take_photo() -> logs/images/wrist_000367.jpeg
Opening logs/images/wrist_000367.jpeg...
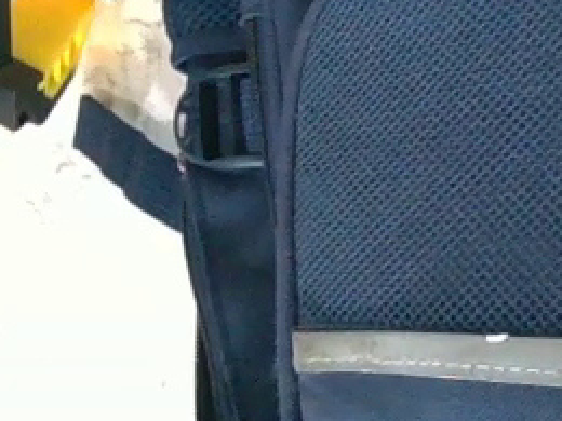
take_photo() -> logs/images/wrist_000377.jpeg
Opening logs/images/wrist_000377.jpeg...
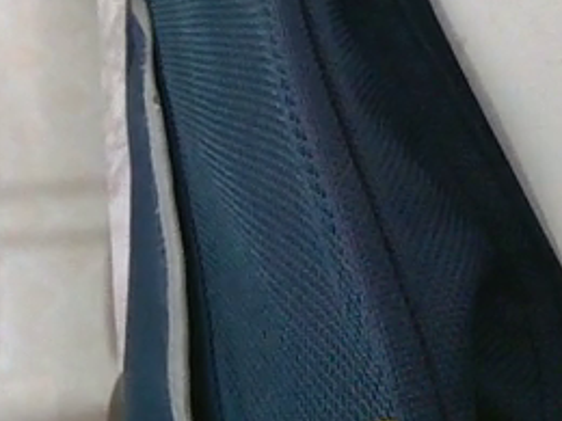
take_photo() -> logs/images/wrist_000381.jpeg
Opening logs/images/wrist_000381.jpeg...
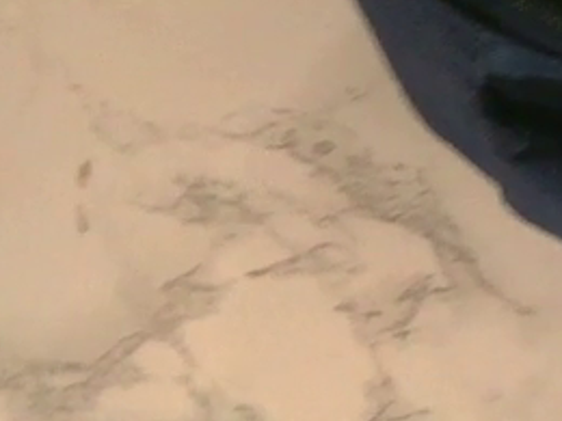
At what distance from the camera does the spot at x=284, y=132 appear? About 242 millimeters
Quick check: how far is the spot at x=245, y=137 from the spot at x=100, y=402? About 89 millimeters
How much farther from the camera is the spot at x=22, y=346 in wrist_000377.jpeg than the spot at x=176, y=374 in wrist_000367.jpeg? 400 millimeters
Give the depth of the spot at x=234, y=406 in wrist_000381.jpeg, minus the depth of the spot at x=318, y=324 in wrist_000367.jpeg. 35 millimeters
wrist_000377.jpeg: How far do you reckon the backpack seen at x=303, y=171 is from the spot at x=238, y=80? About 25 millimeters
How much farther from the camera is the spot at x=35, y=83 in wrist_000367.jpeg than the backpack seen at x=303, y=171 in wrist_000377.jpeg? 240 millimeters
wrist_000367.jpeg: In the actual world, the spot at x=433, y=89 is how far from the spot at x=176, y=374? About 182 millimeters
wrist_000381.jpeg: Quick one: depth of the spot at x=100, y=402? About 263 millimeters
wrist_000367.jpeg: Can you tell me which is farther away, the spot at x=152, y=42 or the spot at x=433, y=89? The spot at x=152, y=42
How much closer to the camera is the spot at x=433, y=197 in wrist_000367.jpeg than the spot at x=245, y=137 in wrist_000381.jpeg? 60 millimeters
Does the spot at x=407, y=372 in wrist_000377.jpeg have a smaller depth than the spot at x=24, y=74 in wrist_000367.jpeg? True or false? True
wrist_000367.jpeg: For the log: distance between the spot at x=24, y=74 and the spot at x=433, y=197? About 211 millimeters
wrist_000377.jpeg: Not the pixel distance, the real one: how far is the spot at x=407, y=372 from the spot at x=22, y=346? About 687 millimeters
